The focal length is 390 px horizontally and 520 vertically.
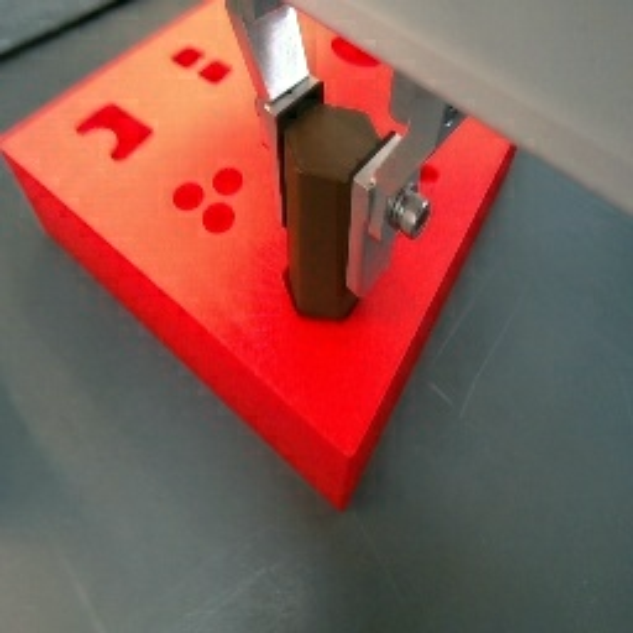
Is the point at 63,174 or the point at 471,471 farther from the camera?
the point at 63,174

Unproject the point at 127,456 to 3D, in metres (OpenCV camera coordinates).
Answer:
(-0.090, 0.052, 0.189)

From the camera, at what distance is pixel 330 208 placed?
0.415 feet

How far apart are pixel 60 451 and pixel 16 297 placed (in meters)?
0.092

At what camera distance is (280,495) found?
0.180m

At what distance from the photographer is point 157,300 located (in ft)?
0.602

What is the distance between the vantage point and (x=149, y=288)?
0.181 meters

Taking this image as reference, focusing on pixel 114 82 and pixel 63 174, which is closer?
pixel 63 174

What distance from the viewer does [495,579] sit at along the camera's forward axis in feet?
0.538

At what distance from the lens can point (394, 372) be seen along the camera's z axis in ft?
0.496

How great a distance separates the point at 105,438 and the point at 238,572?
0.086 meters

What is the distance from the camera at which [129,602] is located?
0.161m

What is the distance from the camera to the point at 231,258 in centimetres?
17.6

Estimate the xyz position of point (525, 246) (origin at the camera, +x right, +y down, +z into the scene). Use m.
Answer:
(0.142, -0.035, 0.252)

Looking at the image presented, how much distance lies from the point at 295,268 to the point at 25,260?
0.674 ft

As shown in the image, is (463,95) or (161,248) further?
(161,248)

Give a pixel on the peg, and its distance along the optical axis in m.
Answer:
[327, 211], 0.127 m

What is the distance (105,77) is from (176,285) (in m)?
0.149
